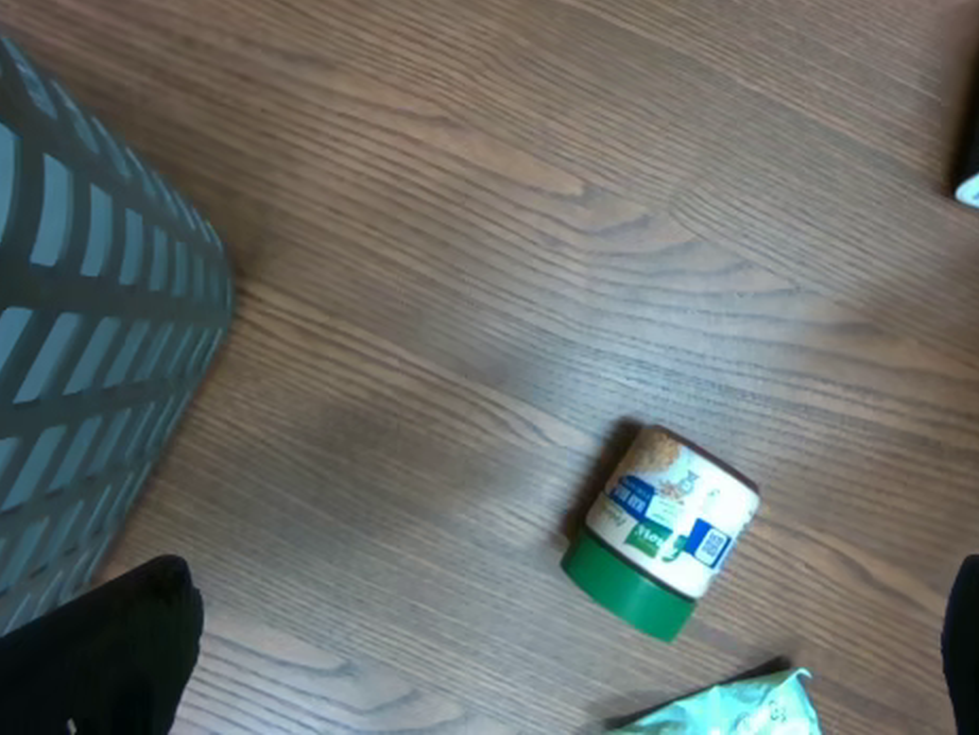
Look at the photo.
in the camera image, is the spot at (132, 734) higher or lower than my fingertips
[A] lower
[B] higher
A

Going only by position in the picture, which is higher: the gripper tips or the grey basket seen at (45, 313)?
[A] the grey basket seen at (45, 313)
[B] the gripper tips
A

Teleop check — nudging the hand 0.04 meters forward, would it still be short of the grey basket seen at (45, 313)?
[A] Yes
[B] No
A

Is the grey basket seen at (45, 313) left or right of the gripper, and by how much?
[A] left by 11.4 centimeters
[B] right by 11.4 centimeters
A

